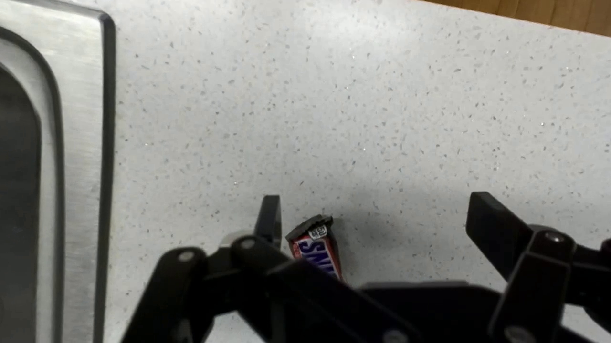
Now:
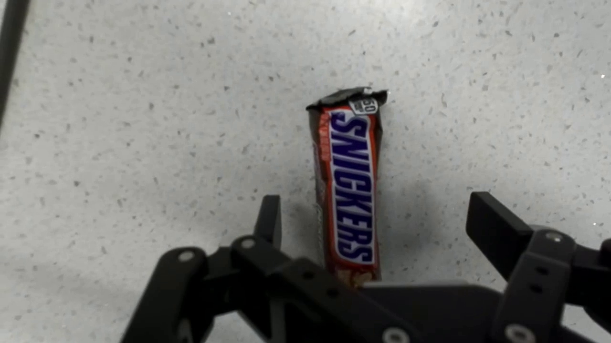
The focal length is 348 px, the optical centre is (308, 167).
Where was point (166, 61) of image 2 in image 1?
[193, 231]
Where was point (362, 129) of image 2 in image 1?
[321, 246]
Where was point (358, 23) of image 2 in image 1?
[303, 176]
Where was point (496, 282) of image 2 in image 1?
hidden
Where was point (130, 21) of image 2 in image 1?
[168, 214]
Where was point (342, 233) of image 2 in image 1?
hidden
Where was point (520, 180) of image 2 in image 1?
[449, 241]
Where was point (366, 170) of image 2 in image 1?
[332, 270]
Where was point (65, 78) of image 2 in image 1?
[137, 256]
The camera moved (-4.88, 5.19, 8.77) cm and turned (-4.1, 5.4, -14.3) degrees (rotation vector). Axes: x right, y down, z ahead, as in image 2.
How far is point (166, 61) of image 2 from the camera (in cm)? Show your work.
In image 1: (193, 231)
Lens distortion: small
Without the rotation = (193, 231) rotated by (4.1, -5.4, 14.3) degrees = (147, 172)
Parallax in y = 172 − 61 = 111 px
Pixels from centre = 172 − 167 = 5 px
Depth = (focal length × move down − pixels from centre × move ahead) ÷ parallax = (348 × 5.19 − 5 × 8.77) ÷ 111 = (1806.12 − 43.85) ÷ 111 = 1762.27 ÷ 111 = 15.9 cm
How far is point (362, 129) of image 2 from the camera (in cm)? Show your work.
In image 1: (321, 246)
Lens distortion: small
Without the rotation = (321, 246) rotated by (4.1, -5.4, 14.3) degrees = (272, 217)
Parallax in x = 272 − 362 = -90 px
Pixels from centre = 272 − 308 = -36 px
Depth = (focal length × move right − pixels from centre × move ahead) ÷ parallax = (348 × (-4.88) − (-36) × 8.77) ÷ (-90) = (-1698.24 − (-315.72)) ÷ (-90) = -1382.52 ÷ (-90) = 15.4 cm
